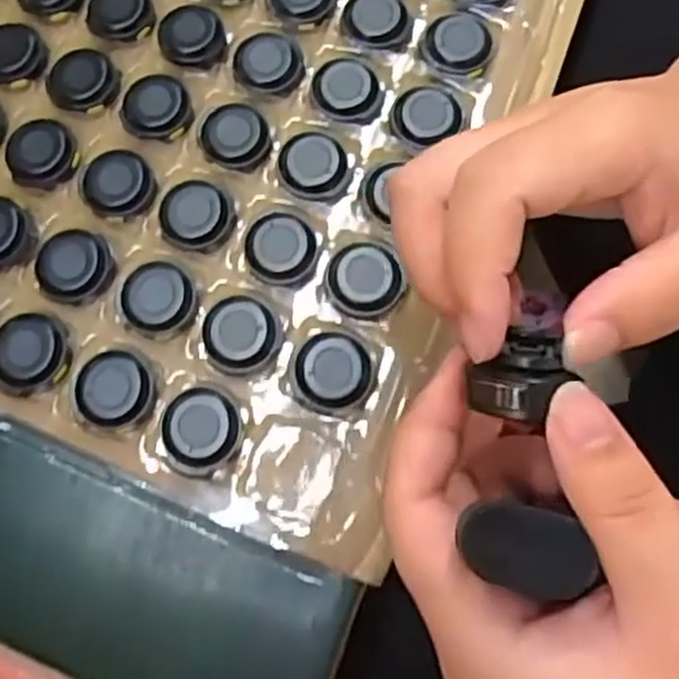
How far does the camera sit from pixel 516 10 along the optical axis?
317 mm

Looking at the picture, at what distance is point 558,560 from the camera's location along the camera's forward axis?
0.189 meters

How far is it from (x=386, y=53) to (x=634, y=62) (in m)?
0.397

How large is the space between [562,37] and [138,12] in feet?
0.630

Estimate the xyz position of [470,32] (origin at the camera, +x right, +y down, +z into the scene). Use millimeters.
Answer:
(56, -134, 315)

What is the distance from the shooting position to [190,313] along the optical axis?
11.63 inches

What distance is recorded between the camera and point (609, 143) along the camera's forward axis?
18.7 centimetres

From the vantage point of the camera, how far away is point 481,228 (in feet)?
0.611

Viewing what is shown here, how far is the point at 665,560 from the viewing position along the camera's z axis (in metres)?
0.184

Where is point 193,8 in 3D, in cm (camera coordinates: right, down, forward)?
(-6.4, -14.7, 31.1)

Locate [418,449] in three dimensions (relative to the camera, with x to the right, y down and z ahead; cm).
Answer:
(1.9, 2.6, 21.1)

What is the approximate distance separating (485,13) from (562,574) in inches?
9.19

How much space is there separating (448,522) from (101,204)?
7.24 inches

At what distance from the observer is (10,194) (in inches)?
11.82

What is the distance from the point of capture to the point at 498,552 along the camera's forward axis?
0.618 ft

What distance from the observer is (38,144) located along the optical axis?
0.977ft

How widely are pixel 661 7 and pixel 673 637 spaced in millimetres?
559
